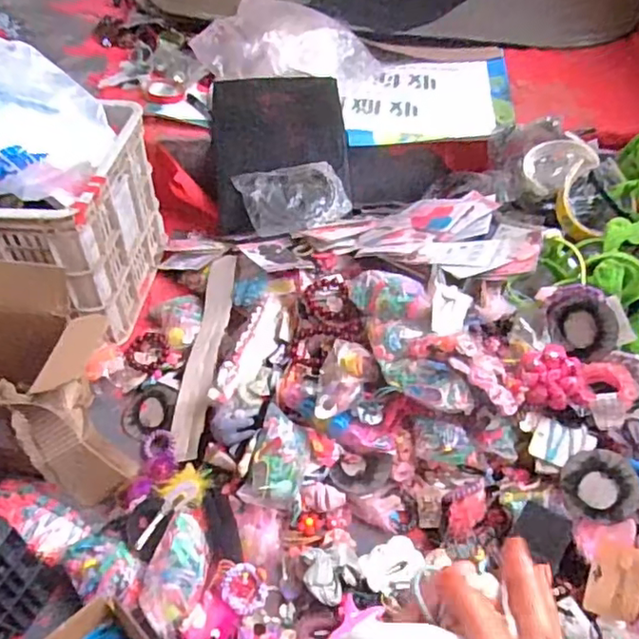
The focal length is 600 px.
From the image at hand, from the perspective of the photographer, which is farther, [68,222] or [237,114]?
[237,114]

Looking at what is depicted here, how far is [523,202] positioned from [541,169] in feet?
0.235

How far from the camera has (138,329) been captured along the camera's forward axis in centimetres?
111.9

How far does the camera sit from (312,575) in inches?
30.59

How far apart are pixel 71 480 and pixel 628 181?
1002 millimetres

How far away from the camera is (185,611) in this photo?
2.392 feet

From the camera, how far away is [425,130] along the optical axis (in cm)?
127.3

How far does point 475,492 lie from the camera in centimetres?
85.3

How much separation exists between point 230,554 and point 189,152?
0.811 m

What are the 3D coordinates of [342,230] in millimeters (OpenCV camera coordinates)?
(44, -167, 1129)

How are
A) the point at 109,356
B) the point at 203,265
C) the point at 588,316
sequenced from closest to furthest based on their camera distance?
the point at 588,316, the point at 109,356, the point at 203,265

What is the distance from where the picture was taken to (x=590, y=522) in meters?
0.782

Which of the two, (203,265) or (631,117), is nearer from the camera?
(203,265)

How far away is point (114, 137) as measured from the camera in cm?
102.8

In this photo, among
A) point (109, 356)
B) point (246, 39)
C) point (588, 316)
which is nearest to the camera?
point (588, 316)

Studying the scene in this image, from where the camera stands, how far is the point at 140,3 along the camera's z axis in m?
1.666

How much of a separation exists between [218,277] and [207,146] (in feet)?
1.067

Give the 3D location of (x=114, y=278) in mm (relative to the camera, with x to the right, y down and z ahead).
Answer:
(-354, -72, 1042)

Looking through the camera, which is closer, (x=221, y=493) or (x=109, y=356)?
(x=221, y=493)

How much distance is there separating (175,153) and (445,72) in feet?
2.293

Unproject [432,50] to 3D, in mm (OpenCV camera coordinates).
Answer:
(293, -698, 1565)

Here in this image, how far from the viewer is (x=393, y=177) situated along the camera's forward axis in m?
1.307

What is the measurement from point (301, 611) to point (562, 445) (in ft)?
1.374
